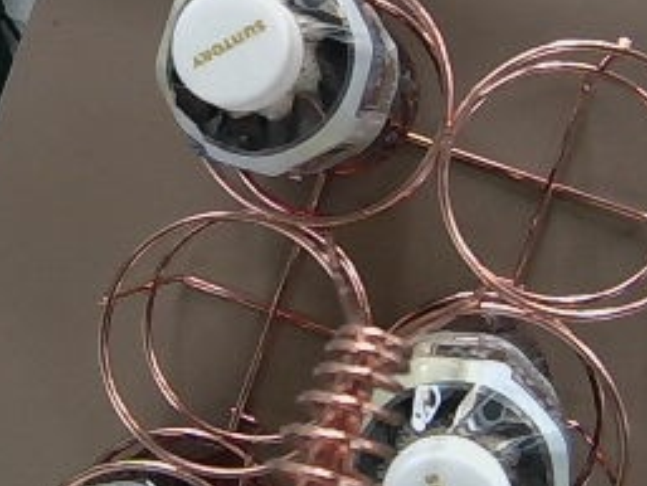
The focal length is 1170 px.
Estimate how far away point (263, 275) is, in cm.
53.2
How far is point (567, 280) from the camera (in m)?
0.501
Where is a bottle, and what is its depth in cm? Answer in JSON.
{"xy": [283, 76], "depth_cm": 37.9}
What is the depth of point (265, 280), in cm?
53.2
